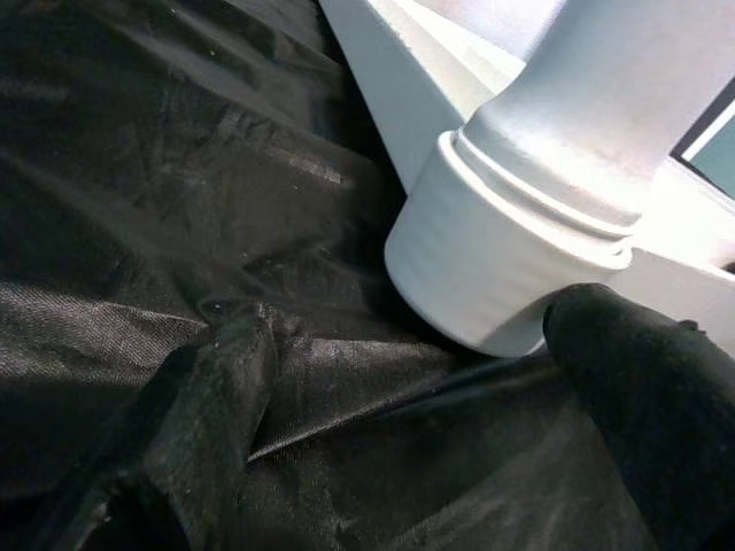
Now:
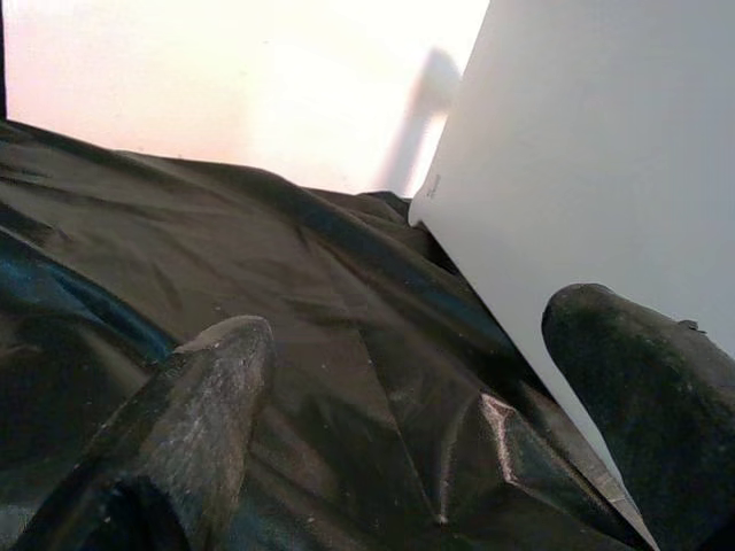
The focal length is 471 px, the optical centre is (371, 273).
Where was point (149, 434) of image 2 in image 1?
on the gripper
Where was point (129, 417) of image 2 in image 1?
on the gripper
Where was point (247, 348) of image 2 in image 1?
on the gripper
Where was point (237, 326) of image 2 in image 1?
on the gripper
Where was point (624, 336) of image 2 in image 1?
on the gripper
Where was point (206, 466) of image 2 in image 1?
on the gripper
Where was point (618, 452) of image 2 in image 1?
on the gripper
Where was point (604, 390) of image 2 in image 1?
on the gripper
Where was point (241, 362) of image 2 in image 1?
on the gripper
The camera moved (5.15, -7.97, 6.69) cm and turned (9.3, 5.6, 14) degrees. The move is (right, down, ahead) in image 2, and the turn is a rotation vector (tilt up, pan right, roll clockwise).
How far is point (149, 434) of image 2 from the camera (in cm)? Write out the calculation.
Match in image 1: it moves with the camera, so can't triangulate
Depth ≈ 6.1 cm
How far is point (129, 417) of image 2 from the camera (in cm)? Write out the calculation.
Match in image 1: it moves with the camera, so can't triangulate
Depth ≈ 6.4 cm
